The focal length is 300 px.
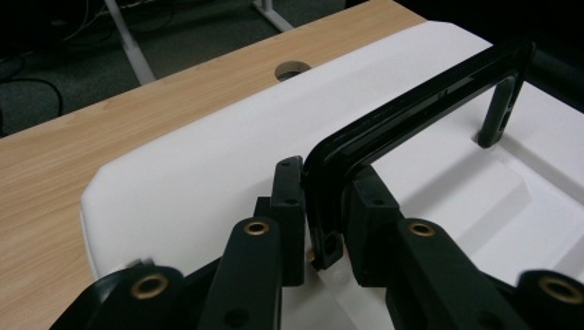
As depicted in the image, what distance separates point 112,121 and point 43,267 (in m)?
0.162

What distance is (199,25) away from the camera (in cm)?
156.5

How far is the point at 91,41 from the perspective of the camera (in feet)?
4.820

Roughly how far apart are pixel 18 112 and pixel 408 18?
4.827ft

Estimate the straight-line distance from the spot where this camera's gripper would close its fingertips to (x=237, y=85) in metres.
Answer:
0.289

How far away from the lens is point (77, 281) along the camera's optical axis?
0.772 ft

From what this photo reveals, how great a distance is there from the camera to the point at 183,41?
4.846 ft

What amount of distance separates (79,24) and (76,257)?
1680mm

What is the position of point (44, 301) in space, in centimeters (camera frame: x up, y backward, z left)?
(-10.4, -22.6, 18.9)

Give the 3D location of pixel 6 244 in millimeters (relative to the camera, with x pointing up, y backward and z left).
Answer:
(-67, -251, 242)

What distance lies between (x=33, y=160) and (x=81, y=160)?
1.90 inches

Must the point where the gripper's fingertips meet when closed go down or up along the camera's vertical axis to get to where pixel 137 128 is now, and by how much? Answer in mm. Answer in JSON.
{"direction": "up", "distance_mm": 48}

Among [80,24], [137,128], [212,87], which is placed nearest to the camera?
[137,128]

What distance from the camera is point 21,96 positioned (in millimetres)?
1238

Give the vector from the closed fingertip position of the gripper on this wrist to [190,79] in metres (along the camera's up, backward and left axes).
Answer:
(0.117, -0.264, 0.138)

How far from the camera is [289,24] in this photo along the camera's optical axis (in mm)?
1557

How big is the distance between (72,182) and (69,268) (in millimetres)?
88

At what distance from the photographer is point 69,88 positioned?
1276 mm

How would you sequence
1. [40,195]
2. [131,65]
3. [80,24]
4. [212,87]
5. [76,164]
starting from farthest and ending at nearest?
1. [80,24]
2. [131,65]
3. [212,87]
4. [76,164]
5. [40,195]

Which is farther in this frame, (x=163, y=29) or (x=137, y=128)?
(x=163, y=29)

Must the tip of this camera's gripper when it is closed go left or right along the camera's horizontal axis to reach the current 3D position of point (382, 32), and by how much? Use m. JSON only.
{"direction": "right", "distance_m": 0.125}

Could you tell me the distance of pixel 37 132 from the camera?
0.322 m

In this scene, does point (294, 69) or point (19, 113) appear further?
point (19, 113)

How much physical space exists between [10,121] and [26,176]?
1.227 metres

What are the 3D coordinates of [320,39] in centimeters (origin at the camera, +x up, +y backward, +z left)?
(18.3, -43.1, -4.0)

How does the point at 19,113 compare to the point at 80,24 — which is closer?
the point at 19,113

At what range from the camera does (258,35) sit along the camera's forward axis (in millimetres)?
1518
